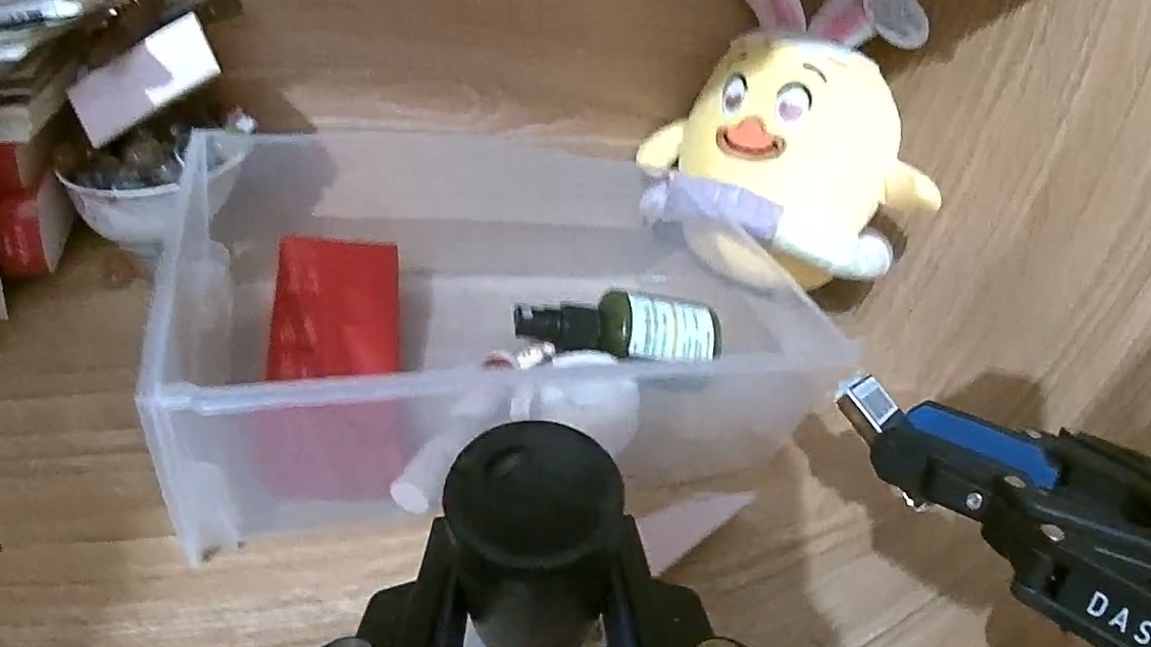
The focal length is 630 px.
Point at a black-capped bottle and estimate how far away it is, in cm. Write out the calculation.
Position in the image: (630, 324)
Opposite edges: (514, 317), (721, 330)
Apparent span = sqrt((721 - 514)**2 + (330 - 317)**2) = 207 px
Real span ~ 9.7 cm
Depth = focal length * real span / apparent span = 630 * 9.7 / 207 = 29.5 cm
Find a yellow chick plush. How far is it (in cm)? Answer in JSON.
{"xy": [789, 140], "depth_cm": 33.7}
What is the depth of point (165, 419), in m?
0.135
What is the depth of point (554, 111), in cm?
41.2
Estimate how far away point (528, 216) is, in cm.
32.7
